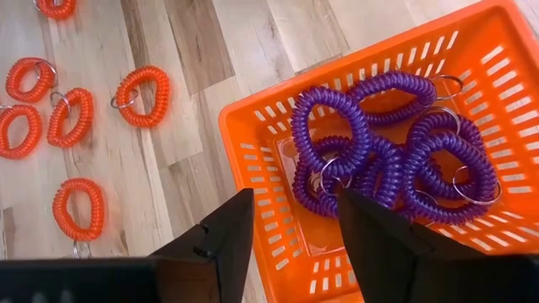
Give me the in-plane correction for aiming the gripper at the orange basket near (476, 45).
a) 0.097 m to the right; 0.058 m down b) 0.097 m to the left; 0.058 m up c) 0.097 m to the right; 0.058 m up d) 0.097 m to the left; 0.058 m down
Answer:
c)
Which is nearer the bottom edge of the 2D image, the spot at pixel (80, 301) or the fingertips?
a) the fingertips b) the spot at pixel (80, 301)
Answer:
b)
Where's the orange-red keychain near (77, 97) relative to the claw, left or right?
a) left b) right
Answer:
a)
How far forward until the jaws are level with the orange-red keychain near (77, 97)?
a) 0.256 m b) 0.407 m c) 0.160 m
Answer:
c)
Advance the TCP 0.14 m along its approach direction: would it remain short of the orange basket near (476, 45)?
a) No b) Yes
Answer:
a)
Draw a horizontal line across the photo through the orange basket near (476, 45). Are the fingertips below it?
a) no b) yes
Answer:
b)
